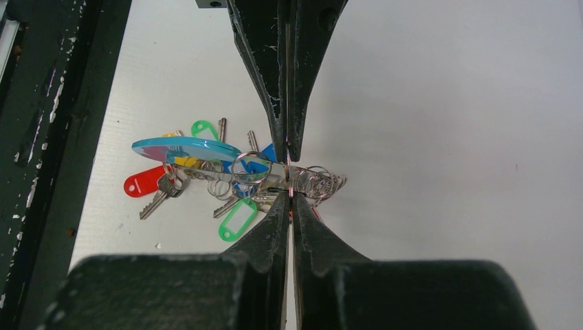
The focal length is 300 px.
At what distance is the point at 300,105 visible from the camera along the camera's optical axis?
0.140 meters

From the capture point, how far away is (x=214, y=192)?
304mm

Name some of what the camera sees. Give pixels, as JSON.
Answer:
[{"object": "keyring", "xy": [185, 148]}]

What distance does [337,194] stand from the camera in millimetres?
342

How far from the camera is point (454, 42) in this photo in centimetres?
43.7

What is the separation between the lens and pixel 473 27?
0.453 m

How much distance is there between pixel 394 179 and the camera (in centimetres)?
36.5

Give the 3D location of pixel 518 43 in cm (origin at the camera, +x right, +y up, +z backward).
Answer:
(36.1, 19.6, -47.2)

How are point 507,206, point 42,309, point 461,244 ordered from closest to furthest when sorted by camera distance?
point 42,309 → point 461,244 → point 507,206

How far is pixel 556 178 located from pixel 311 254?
529 mm

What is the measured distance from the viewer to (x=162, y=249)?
0.282 meters

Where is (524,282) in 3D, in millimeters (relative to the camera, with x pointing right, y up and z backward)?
(303, -155, -385)

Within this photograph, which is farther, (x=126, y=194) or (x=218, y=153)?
(x=126, y=194)

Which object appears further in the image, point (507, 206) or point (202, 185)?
point (507, 206)

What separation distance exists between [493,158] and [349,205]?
23.4 cm

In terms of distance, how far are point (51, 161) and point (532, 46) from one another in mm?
680

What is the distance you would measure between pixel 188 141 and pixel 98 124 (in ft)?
0.690

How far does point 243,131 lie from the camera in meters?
0.326
